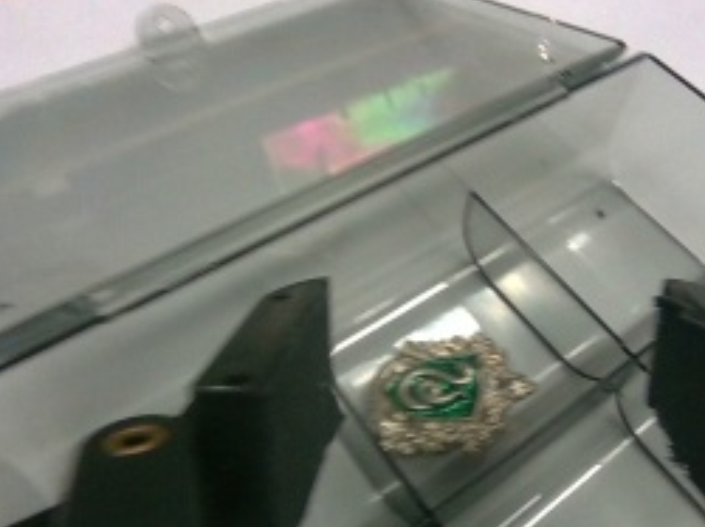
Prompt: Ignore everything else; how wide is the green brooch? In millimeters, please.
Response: Around 37 millimeters.

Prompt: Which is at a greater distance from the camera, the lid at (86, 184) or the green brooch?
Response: The lid.

